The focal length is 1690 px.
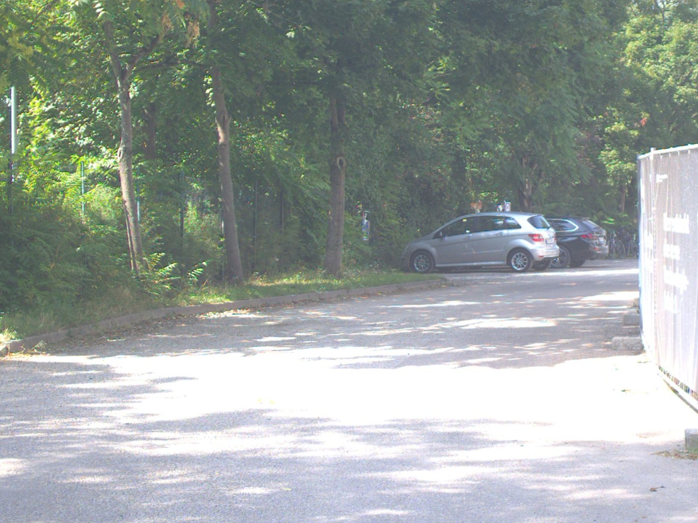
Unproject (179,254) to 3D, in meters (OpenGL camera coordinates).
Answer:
(-2.78, 0.11, -27.76)

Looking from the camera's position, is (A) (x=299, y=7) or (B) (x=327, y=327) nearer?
(B) (x=327, y=327)

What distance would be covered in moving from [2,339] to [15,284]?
2406 mm

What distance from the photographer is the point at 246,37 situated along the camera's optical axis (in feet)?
98.0

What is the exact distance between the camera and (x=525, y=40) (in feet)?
110

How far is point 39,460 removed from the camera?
1062cm

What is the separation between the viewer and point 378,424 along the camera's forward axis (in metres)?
12.4

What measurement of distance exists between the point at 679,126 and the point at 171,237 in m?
42.2

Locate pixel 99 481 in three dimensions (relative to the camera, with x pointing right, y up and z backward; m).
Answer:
(-1.44, -1.27, -9.78)

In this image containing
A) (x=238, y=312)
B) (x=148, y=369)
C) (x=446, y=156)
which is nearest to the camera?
(x=148, y=369)

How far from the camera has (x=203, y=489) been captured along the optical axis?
9382mm

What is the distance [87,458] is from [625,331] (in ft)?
34.4

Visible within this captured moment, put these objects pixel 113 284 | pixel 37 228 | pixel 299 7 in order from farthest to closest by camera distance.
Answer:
pixel 299 7, pixel 113 284, pixel 37 228

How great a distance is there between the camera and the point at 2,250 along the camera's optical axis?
20.5 metres

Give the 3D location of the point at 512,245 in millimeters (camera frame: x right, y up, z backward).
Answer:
(4284, 415, -44173)

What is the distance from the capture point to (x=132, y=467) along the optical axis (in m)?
10.4

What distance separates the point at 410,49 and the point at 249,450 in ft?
72.1

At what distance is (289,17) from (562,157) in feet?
80.6

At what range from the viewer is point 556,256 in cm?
4399

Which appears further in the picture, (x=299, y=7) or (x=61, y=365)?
(x=299, y=7)

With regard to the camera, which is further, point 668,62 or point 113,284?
point 668,62

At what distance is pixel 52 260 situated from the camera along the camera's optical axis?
67.7ft

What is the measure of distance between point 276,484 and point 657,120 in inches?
2196
